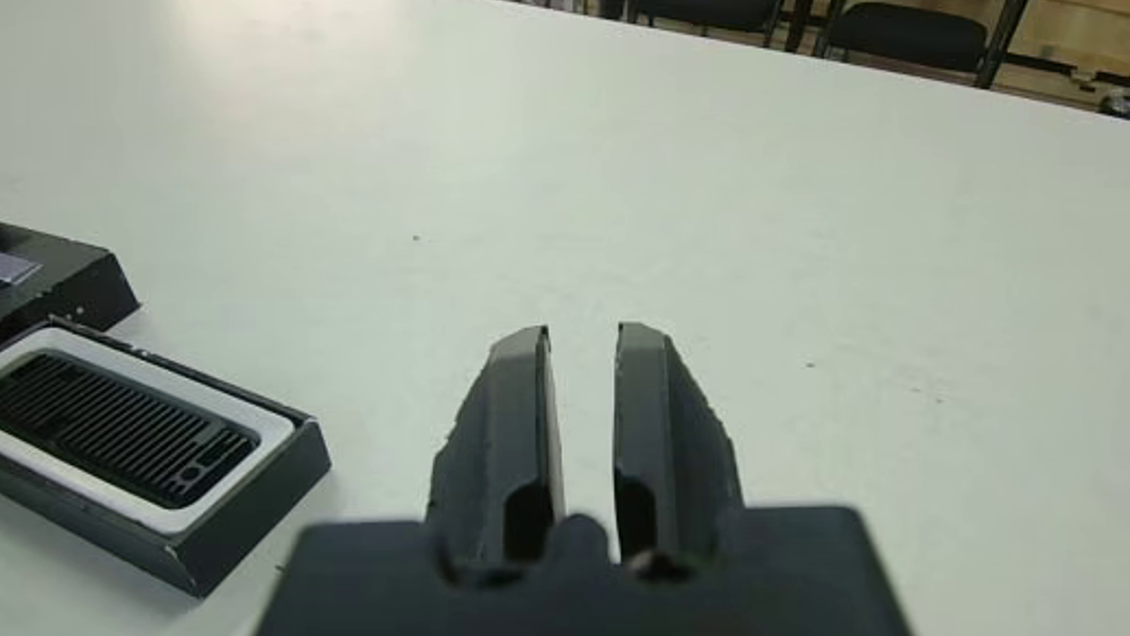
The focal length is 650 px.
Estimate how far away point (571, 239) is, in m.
0.309
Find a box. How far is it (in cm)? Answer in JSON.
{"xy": [193, 554], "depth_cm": 15.5}
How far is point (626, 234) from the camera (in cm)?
31.4
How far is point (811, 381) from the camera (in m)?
0.240
